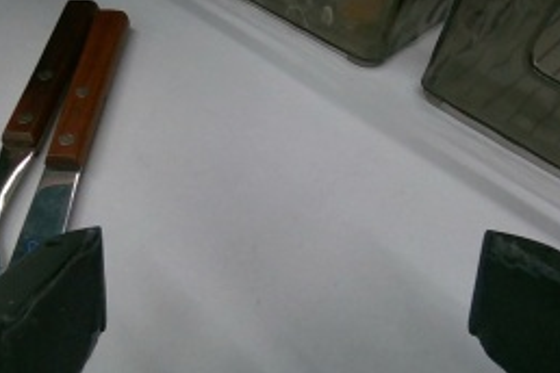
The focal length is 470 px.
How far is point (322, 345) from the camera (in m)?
0.137
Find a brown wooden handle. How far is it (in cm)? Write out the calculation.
Location: (83, 107)
Edge pixels: (71, 85), (104, 95)
Size in the image = sqrt((104 - 71)^2 + (95 - 85)^2) = 34 px
Actual size: about 1.4 cm
Distance = focal length * actual size / size in the image = 470 * 1.4 / 34 = 19.4 cm
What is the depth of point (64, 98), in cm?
19.4
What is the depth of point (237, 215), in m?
0.165
